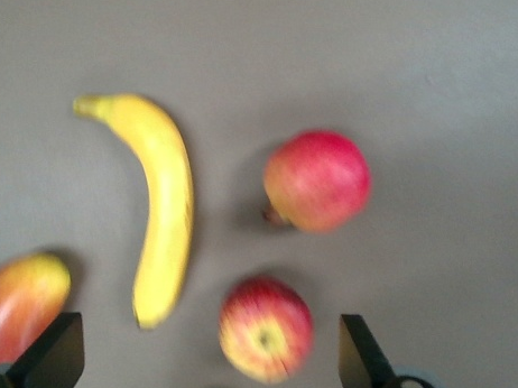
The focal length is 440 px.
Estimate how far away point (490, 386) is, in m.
0.378
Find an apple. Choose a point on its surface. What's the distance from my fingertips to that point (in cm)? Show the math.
Where the fingertips would meet: pixel (210, 336), depth ≈ 16.4 cm
Apple: pixel (265, 330), depth ≈ 30.7 cm
Ahead = object depth - fingertip depth = 30.7 - 16.4 = 14.3 cm
Right of the fingertips ≈ 3.0 cm
Down from the fingertips ≈ 5.0 cm
Straight-line distance = √(ahead² + right² + down²) = √(14.3² + 3.0² + 5.0²) = 15.4 cm
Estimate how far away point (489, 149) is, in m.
0.372
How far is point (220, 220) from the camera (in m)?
0.367
